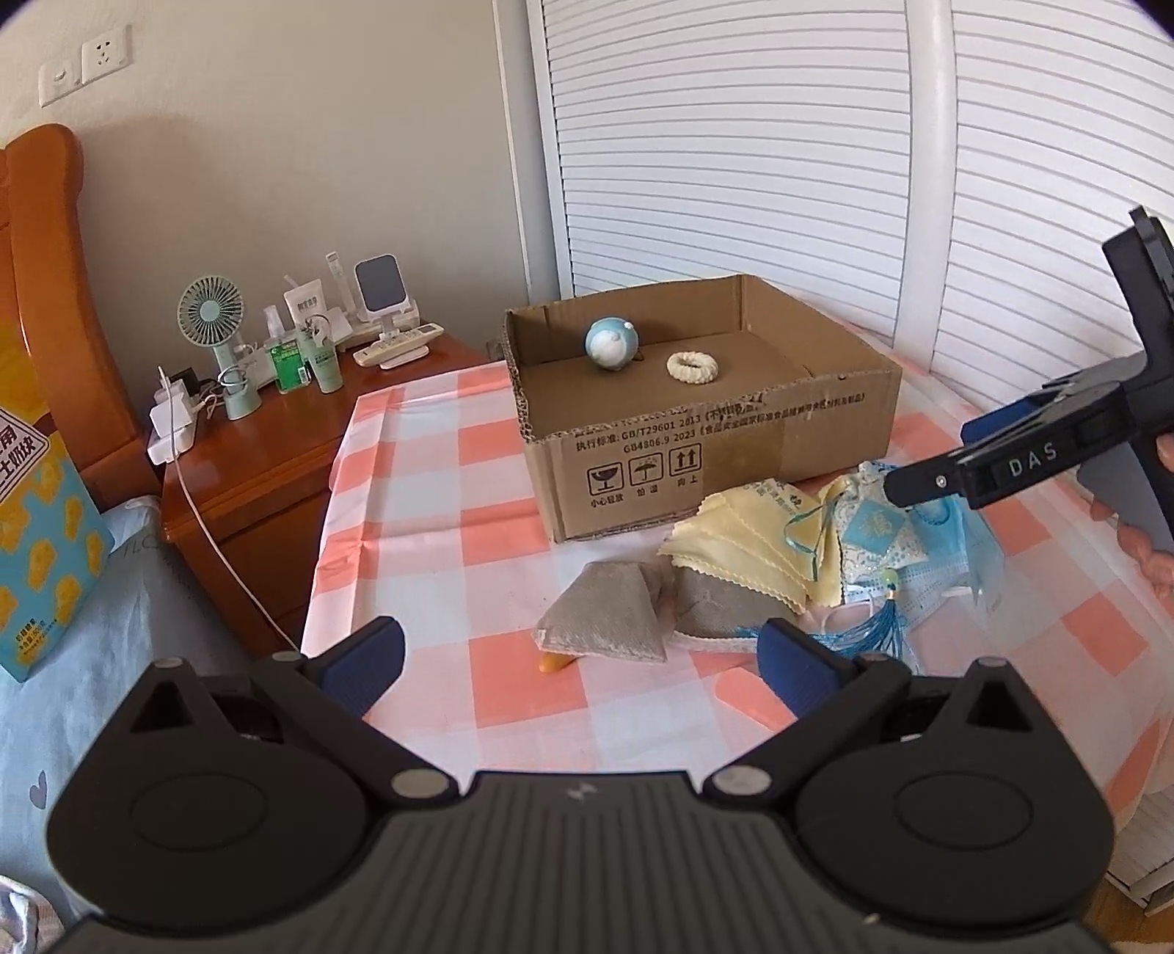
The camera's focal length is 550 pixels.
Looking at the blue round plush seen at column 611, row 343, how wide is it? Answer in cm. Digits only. 4.7
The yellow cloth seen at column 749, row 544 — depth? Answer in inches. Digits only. 11.3
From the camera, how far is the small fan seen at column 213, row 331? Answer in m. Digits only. 0.606
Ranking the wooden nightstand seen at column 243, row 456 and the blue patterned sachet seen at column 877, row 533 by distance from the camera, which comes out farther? wooden nightstand
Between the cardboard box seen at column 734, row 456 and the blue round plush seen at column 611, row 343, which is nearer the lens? cardboard box
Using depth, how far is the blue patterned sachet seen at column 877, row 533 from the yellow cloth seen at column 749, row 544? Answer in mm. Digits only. 71
